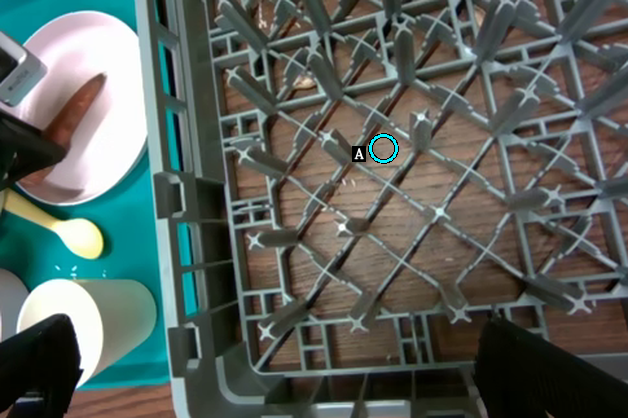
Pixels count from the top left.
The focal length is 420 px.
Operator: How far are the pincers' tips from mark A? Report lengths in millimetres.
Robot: Around 242 mm
